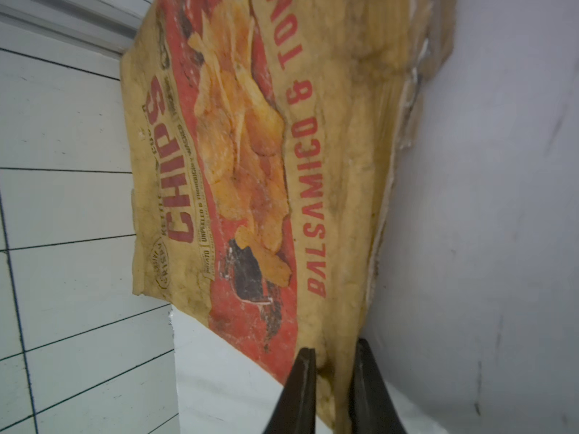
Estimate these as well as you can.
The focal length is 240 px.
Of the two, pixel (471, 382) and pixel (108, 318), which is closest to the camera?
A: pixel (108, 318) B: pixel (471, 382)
B
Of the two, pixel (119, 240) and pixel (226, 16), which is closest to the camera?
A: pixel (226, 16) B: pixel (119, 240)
A
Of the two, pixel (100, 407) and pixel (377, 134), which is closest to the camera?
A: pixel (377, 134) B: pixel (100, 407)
A
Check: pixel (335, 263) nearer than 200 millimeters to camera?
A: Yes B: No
A
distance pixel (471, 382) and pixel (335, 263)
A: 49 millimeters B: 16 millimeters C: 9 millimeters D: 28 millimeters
A
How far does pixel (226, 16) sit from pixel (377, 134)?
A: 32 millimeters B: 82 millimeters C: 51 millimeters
B
